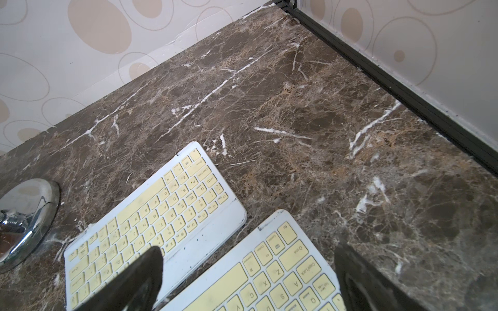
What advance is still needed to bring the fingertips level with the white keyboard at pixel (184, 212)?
11.3cm
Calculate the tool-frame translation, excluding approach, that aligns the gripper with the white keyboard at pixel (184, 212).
Left by 8.7cm, down by 8.1cm
